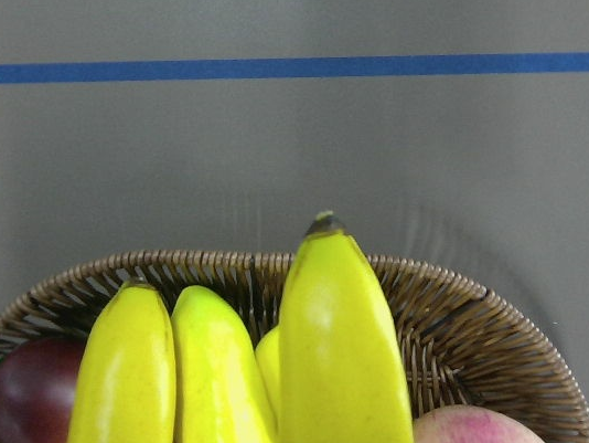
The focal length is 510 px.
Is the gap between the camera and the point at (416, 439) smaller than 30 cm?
yes
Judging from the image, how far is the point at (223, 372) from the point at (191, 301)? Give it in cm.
approximately 3.8 cm
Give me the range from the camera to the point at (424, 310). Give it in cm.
approximately 25.3 cm
